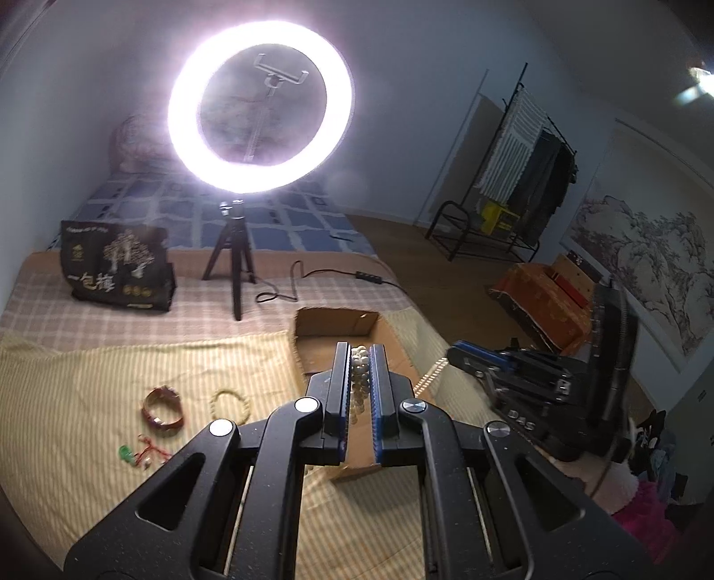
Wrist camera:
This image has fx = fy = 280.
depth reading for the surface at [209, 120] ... 28 centimeters
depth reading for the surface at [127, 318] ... 34 centimeters
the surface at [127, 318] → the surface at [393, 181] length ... 195 centimeters
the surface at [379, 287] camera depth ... 69 centimeters
